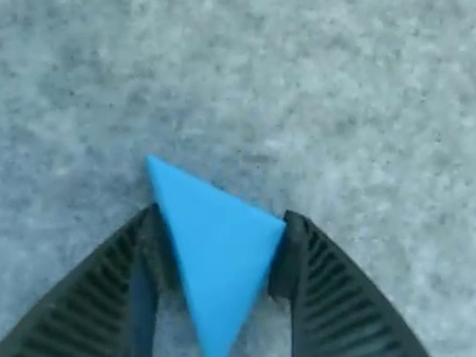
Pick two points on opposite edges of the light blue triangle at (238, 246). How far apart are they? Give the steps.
True size ≈ 2.2 cm
Endpoints: (178, 266), (283, 233)
Apparent size = sqrt((283 - 178)^2 + (266 - 233)^2) = 110 px
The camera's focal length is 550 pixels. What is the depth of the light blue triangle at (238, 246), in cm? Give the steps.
Depth = focal length * true size / apparent size = 550 * 2.2 / 110 = 11.0 cm
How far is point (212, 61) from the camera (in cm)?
12.9
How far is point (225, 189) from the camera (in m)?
0.124
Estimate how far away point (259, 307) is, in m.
0.120
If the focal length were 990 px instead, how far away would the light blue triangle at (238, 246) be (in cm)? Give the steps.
Depth = focal length * true size / apparent size = 990 * 2.2 / 110 = 19.8 cm
